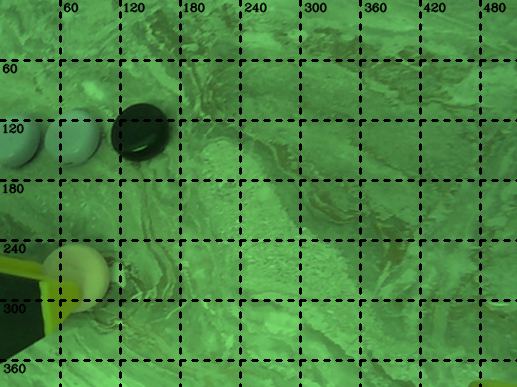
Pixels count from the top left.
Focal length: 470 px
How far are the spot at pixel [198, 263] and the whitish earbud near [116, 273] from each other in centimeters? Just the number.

7

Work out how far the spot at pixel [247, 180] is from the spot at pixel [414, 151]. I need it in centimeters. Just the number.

12

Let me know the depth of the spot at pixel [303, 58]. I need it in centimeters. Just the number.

38

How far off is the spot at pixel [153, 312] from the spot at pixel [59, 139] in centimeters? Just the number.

17

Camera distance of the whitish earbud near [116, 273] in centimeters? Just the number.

35

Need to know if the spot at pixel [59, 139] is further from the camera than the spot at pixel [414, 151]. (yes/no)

Yes.

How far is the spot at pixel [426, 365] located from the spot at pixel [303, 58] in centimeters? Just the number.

24

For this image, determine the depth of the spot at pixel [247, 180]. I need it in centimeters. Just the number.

35

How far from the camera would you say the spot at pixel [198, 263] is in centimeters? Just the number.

33

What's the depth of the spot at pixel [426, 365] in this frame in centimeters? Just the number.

27

